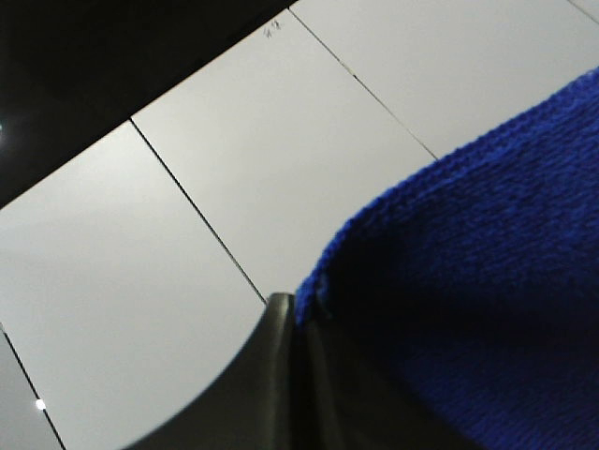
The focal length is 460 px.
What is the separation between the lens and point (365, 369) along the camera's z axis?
3.22 inches

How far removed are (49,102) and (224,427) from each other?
101.22 inches

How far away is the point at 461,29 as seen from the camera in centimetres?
92.9

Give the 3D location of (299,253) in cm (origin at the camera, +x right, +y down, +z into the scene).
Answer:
(0.2, 8.7, 82.0)

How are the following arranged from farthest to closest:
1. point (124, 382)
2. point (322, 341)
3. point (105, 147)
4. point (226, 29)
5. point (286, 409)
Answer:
point (226, 29) → point (105, 147) → point (124, 382) → point (322, 341) → point (286, 409)

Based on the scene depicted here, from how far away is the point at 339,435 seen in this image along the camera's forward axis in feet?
0.201

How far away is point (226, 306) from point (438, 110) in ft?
1.745

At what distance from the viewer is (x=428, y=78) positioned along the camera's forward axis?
903 millimetres

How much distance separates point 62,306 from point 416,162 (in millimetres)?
697

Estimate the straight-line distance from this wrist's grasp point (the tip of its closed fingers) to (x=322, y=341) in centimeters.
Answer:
3.1

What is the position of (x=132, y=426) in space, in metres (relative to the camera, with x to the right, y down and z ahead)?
(-0.268, 0.359, 0.757)

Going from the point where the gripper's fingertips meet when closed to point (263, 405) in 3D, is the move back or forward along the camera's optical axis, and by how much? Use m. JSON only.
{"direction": "back", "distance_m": 0.051}

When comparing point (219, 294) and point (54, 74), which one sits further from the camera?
point (54, 74)

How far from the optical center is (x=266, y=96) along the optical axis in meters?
0.946

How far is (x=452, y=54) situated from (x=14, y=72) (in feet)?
7.464

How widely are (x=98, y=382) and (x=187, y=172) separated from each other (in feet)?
1.313

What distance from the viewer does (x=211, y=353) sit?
781mm

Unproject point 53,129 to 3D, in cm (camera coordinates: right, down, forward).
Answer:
(-116.3, -35.6, 222.3)

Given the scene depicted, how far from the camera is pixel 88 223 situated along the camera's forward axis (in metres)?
0.903

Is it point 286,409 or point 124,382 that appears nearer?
point 286,409

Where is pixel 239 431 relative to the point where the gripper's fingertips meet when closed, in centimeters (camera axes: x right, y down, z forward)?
(-0.8, -0.2, -5.9)

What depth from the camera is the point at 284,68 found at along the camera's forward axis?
964 millimetres

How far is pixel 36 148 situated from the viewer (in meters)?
2.199

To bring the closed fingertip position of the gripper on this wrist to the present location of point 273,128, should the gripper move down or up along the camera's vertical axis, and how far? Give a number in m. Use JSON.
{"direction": "up", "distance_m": 0.182}

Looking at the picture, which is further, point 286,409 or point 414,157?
point 414,157

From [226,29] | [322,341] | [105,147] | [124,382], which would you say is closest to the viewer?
[322,341]

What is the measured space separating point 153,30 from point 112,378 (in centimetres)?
197.6
